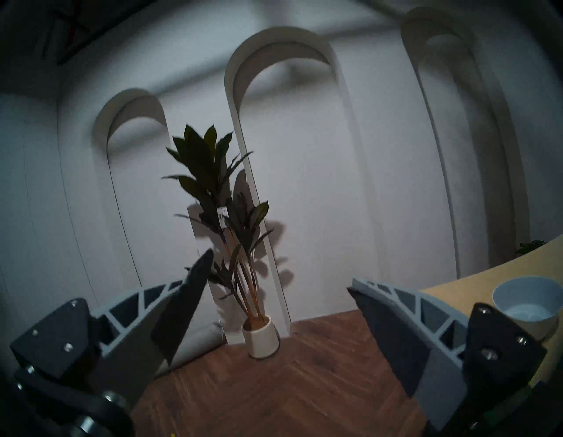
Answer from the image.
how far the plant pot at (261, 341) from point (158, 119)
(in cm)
~188.5 cm

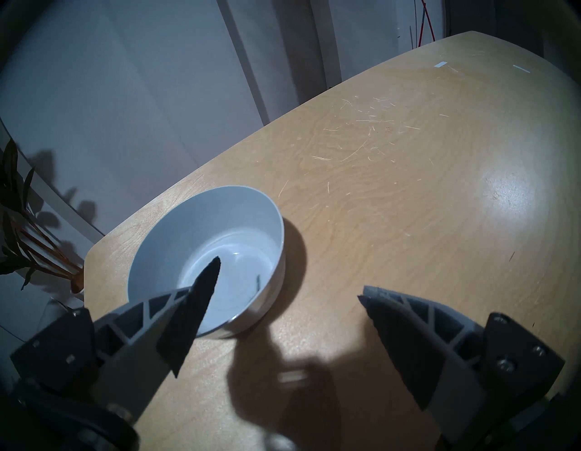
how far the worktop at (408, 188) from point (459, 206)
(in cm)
~4.5 cm

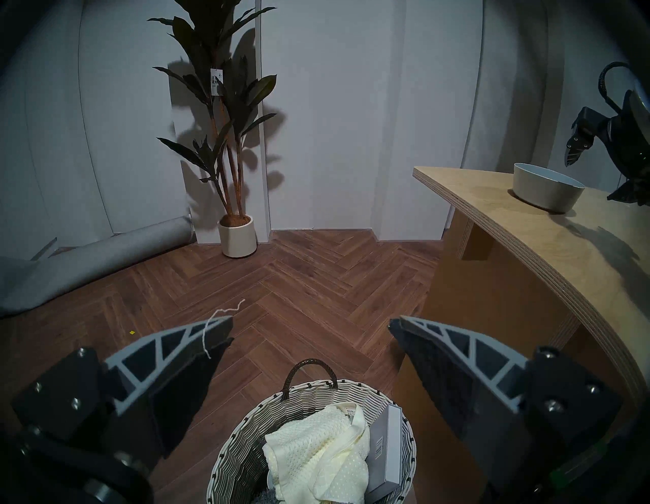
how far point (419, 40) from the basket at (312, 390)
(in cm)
~169.8 cm

